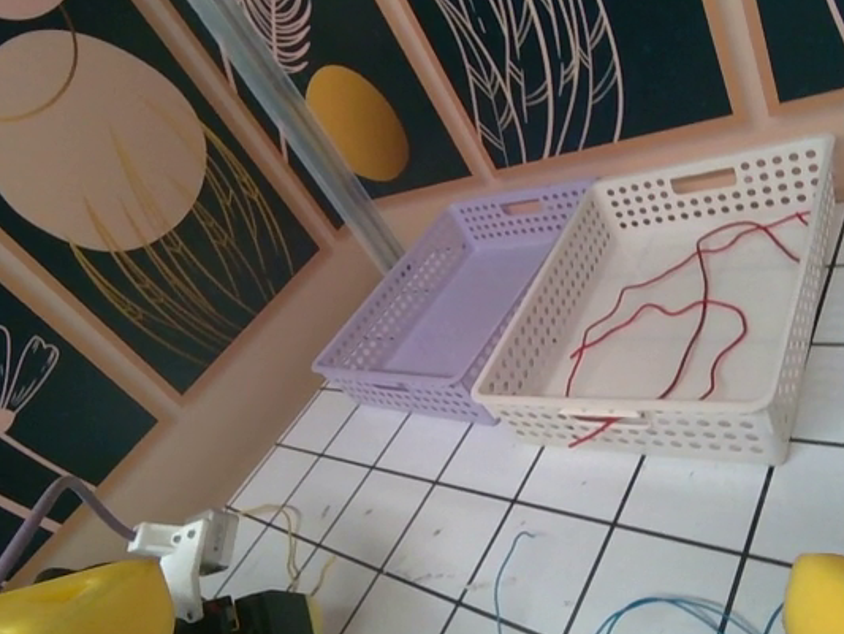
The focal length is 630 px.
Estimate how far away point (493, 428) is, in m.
0.638
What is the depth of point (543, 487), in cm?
55.1
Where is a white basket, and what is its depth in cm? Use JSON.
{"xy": [637, 225], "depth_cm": 73.1}
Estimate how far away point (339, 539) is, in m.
0.636
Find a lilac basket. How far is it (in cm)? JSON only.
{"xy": [415, 346], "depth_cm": 82.8}
